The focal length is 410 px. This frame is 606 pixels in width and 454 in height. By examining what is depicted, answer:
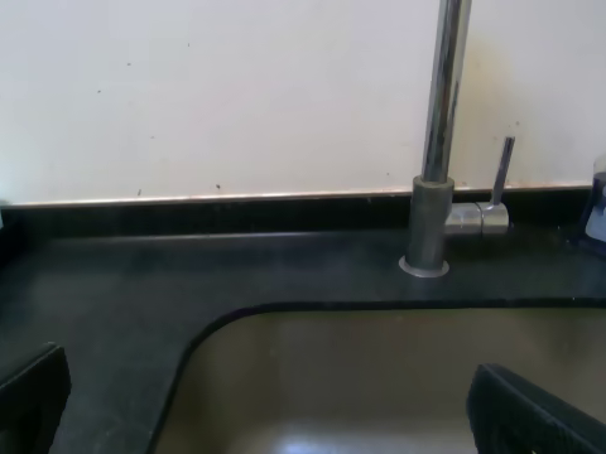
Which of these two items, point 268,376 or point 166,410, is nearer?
point 166,410

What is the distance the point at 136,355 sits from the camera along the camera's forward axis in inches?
12.78

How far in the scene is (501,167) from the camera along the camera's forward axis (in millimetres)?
400

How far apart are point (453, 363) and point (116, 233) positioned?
1.326ft

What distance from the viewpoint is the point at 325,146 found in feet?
1.565

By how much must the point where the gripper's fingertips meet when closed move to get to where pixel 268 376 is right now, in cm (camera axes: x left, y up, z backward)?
(2.3, -9.9, -25.8)

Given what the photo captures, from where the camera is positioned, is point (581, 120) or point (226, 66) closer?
point (226, 66)

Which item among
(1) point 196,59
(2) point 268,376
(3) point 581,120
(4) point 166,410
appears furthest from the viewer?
(3) point 581,120

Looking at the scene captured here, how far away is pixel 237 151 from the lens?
1.557ft

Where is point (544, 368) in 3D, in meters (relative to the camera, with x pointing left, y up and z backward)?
(-0.222, -0.132, -0.399)

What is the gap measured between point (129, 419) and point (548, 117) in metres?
0.509

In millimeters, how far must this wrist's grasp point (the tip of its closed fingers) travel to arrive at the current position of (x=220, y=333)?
272

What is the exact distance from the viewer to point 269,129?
0.466 m

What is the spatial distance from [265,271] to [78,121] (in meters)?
0.274

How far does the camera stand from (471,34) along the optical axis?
0.441 meters

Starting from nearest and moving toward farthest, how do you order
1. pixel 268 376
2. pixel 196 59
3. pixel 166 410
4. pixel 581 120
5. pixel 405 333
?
pixel 166 410 < pixel 268 376 < pixel 405 333 < pixel 196 59 < pixel 581 120

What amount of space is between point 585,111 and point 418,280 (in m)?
0.273

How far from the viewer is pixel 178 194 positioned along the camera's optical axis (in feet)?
1.620

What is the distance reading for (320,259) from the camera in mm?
454

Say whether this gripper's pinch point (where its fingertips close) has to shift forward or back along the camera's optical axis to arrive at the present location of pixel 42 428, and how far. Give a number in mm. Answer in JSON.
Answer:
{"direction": "back", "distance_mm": 18}

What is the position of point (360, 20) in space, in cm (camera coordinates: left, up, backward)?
(-5.7, 20.8, -42.4)

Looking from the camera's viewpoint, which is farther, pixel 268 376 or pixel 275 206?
pixel 275 206

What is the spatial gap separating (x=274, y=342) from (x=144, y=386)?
0.398ft

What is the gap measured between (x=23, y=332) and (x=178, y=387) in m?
0.171

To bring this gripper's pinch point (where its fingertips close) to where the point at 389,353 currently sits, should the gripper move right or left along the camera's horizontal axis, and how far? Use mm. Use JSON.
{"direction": "right", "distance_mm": 85}

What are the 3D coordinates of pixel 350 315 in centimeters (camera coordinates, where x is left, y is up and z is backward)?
(-4.2, -8.2, -38.4)

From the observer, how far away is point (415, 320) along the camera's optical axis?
384 millimetres
